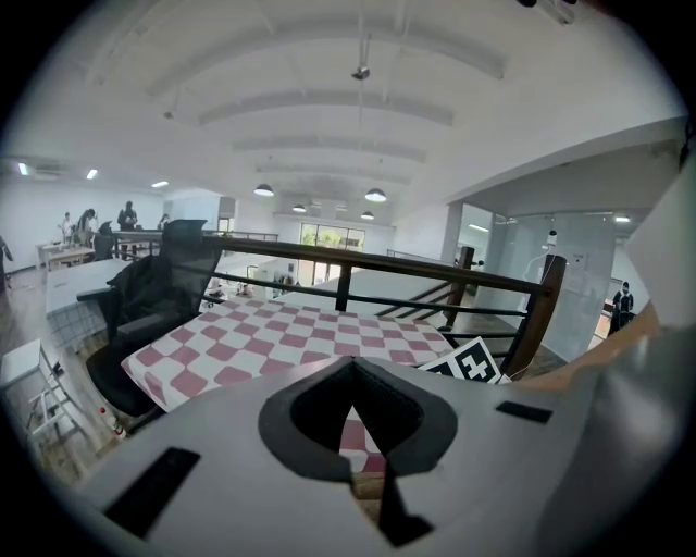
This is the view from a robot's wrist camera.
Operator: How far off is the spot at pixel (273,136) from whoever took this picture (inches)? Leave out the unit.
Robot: 124.5
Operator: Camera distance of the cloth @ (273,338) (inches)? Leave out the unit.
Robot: 18.9
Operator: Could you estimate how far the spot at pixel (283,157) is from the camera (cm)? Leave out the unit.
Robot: 395.0
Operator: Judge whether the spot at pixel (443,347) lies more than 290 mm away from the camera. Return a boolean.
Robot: True
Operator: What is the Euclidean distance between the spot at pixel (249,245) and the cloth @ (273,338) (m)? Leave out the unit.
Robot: 0.553
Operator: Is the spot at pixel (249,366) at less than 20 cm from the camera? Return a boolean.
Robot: False
